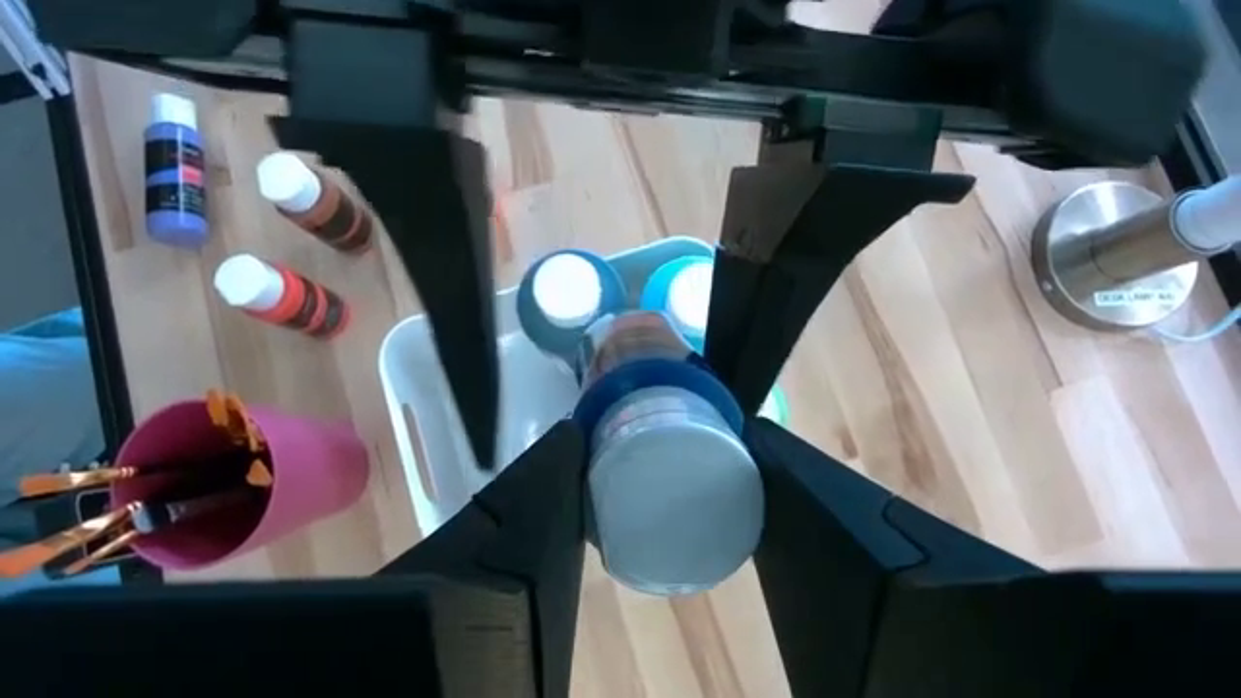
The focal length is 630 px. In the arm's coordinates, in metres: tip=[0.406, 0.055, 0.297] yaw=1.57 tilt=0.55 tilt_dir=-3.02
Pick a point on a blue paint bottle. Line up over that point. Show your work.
Blue paint bottle: pixel (660, 456)
Going straight down, the gripper lands at: (679, 450)
Error right in the picture ≈ -0.003 m
Error up in the picture ≈ -0.001 m
Picture right, in the arm's axes = (cos(yaw), sin(yaw)) = (cos(1.57), sin(1.57)) = (0.001, 1.000)
Picture up, in the arm's axes = (-sin(yaw), cos(yaw)) = (-1.000, 0.001)
Move = error right × picture right + error up × picture up = -0.003 × (0.001, 1.000) + (-0.001) × (-1.000, 0.001) = (0.001, -0.003) m
New position = tip + move = (0.406, 0.055) + (0.001, -0.003) = (0.407, 0.052) m
Length of the move = √(0.001² + (-0.003)²) = 0.003 m
Lined up already (within 0.02 m)? 0.003 < 0.02, so yes
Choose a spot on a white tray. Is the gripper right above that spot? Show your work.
White tray: pixel (417, 388)
Going straight down, the gripper lands at: (679, 450)
Error right in the picture ≈ -0.148 m
Error up in the picture ≈ 0.041 m
Picture right, in the arm's axes = (cos(yaw), sin(yaw)) = (cos(1.57), sin(1.57)) = (0.001, 1.000)
Picture up, in the arm's axes = (-sin(yaw), cos(yaw)) = (-1.000, 0.001)
Move = error right × picture right + error up × picture up = -0.148 × (0.001, 1.000) + 0.041 × (-1.000, 0.001) = (-0.041, -0.148) m
New position = tip + move = (0.406, 0.055) + (-0.041, -0.148) = (0.365, -0.093) m
Length of the move = √((-0.041)² + (-0.148)²) = 0.154 m
Lined up (within 0.02 m)? 0.154 ≥ 0.02, so no
